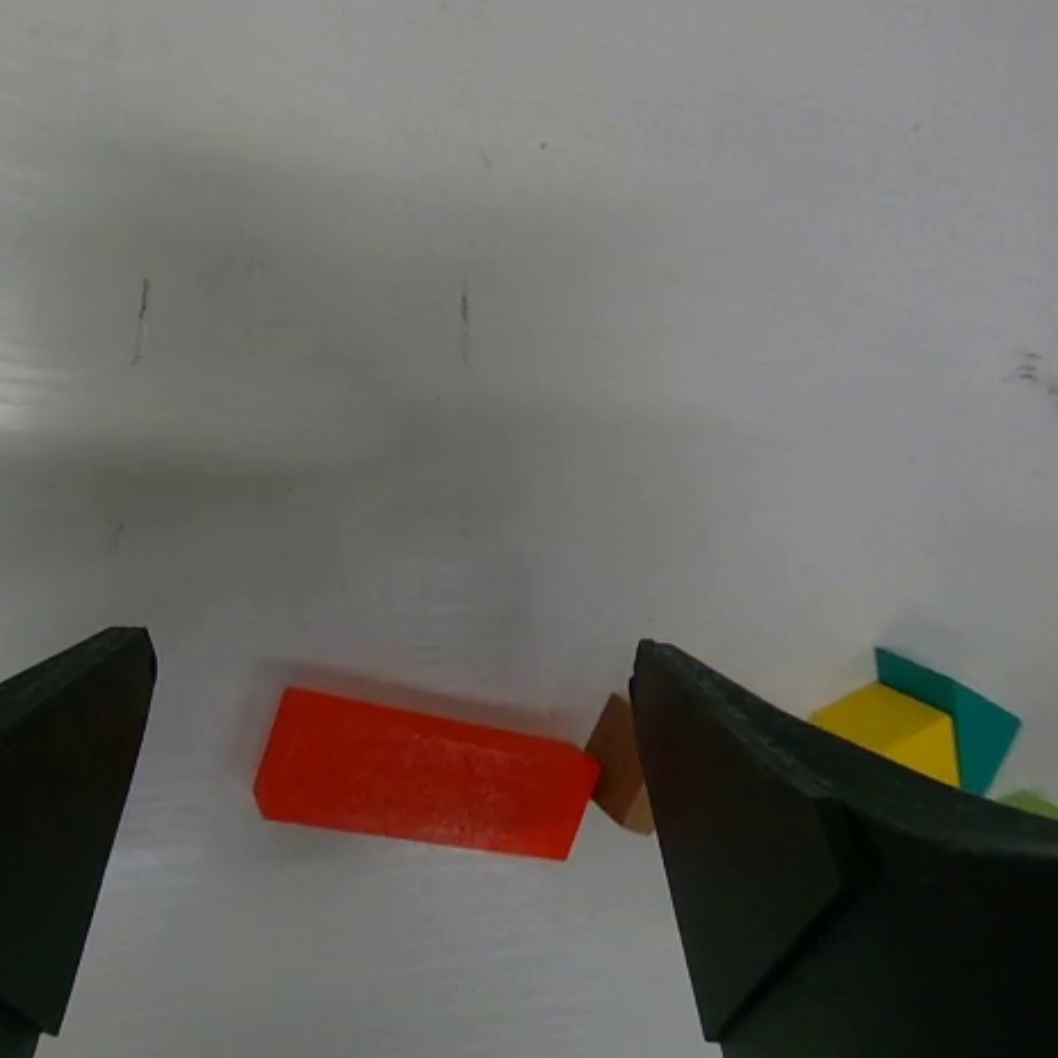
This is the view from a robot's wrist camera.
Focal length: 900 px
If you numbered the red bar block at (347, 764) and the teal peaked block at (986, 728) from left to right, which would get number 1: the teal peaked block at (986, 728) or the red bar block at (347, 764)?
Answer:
the red bar block
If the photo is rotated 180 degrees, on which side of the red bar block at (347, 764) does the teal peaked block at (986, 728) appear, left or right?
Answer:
left
